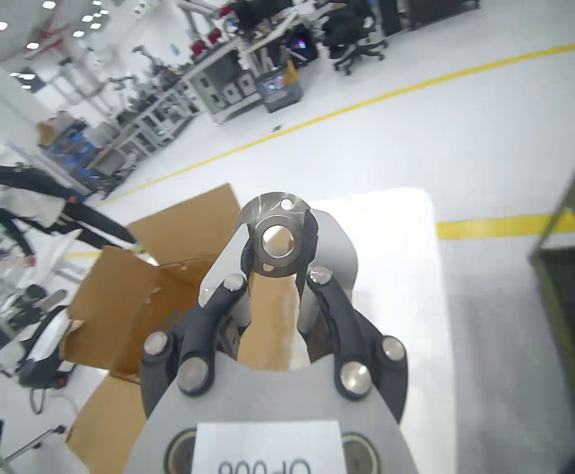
Of the box at column 135, row 291 and point column 263, row 18, the one sitting further away is point column 263, row 18.
Of point column 73, row 13 and point column 357, row 309, the camera is closer to point column 357, row 309.
From the viewpoint, point column 60, row 163 is farther than point column 494, row 91 by approximately 3.40 meters.
Point column 179, row 191 has a depth from the camera of 2.78 meters.
From the viewpoint of this photo, point column 467, row 22 is 2.06 meters away.
